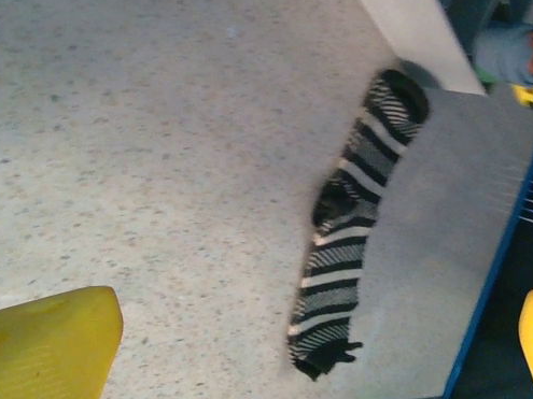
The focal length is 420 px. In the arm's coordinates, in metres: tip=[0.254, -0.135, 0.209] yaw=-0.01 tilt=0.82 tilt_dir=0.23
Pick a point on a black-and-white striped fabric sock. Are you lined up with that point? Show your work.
Black-and-white striped fabric sock: at (348, 228)
Spot straight below the gripper: (59, 145)
Offset right in the picture ≈ 0.225 m
Offset up in the picture ≈ -0.124 m
Picture right, in the arm's axes = (cos(yaw), sin(yaw)) = (cos(-0.01), sin(-0.01)) = (1.000, -0.010)
Picture up, in the arm's axes = (-sin(yaw), cos(yaw)) = (0.010, 1.000)
Move = offset right * picture right + offset up * picture up = 0.225 * (1.000, -0.010) + (-0.124) * (0.010, 1.000) = (0.224, -0.126) m
New position = tip + move = (0.254, -0.135) + (0.224, -0.126) = (0.478, -0.261) m
Length of the move = sqrt(0.224^2 + (-0.126)^2) = 0.257 m
Lined up (within 0.02 m)? 0.257 >= 0.02, so no
